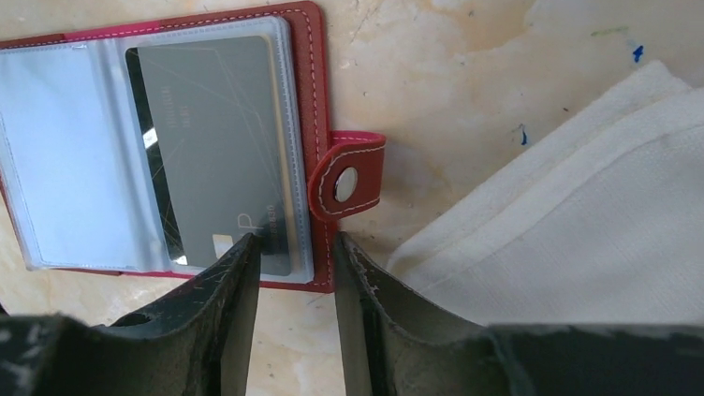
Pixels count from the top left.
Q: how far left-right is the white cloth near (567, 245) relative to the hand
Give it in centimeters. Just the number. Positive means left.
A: -8.1
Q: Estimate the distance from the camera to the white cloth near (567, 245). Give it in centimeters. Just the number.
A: 11.9
